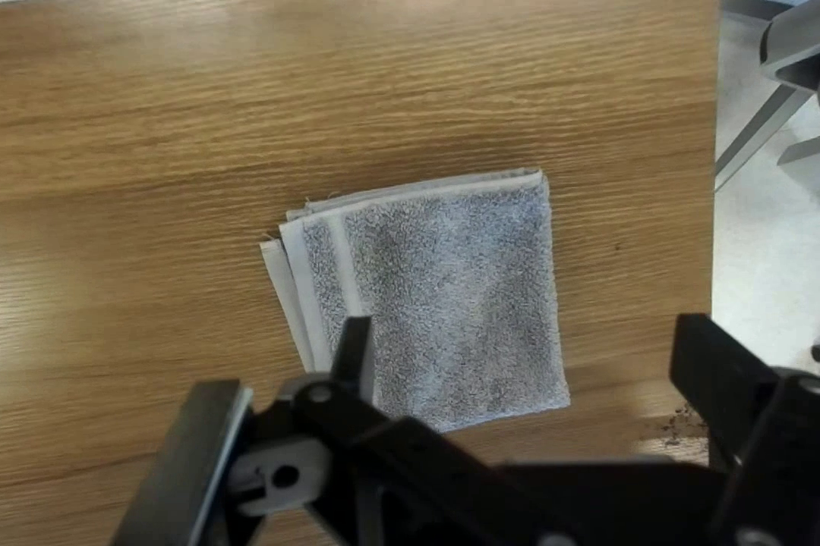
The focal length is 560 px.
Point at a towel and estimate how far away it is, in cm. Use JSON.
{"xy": [455, 281], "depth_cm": 35.3}
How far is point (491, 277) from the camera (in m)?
0.354
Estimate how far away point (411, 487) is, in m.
0.082
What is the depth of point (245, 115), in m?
0.333
